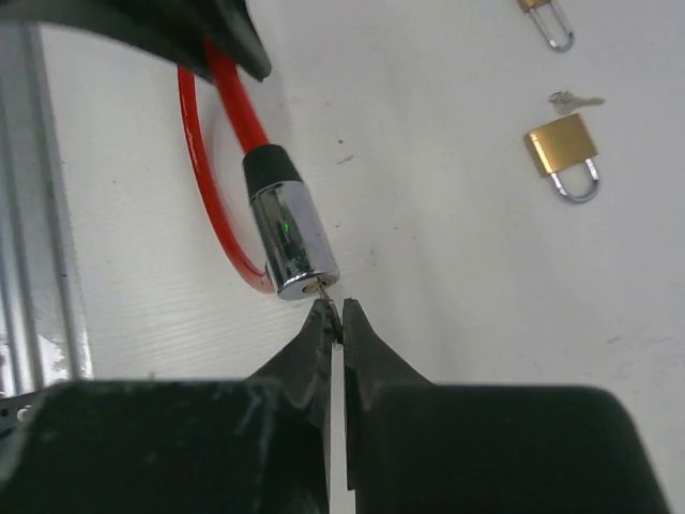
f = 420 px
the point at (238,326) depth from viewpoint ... 33 centimetres
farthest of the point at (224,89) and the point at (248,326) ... the point at (248,326)
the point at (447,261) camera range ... 34 centimetres
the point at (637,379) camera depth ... 33 centimetres
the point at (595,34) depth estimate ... 37 centimetres
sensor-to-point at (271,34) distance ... 36 centimetres
